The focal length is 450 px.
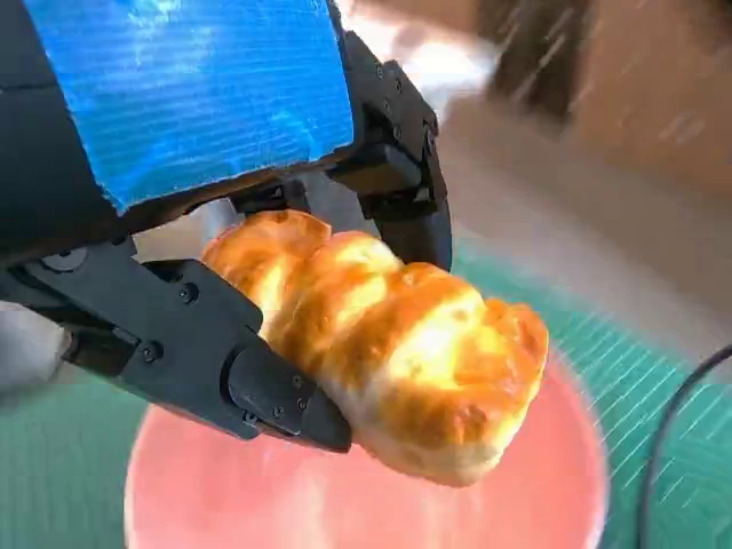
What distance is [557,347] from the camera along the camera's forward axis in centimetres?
35.0

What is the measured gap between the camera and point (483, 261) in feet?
1.47

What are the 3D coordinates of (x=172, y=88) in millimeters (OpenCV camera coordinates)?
(-25, -25, 58)

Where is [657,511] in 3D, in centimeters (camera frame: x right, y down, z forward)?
(16.2, 13.0, 24.6)

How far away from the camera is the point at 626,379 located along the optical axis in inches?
12.58

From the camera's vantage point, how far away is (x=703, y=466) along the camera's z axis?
265mm

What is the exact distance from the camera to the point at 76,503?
27.3 cm

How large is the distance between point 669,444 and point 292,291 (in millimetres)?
285

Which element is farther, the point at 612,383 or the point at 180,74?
the point at 612,383

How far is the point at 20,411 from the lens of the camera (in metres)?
0.33

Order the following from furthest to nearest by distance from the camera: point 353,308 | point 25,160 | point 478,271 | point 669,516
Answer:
point 478,271 > point 669,516 > point 353,308 > point 25,160

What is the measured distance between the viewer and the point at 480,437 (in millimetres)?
94

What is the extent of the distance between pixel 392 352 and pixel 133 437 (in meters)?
0.28

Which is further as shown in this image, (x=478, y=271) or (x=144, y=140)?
(x=478, y=271)

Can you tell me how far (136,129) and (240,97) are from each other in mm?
16

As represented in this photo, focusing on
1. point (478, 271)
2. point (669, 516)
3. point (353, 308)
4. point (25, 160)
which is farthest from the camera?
point (478, 271)

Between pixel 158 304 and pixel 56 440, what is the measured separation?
1.049 ft

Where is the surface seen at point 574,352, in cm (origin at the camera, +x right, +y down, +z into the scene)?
(16.1, 5.8, 34.3)

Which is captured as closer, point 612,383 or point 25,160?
point 25,160

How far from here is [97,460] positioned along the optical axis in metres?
0.30

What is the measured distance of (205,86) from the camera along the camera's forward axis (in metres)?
0.06

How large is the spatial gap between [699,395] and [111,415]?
416 mm
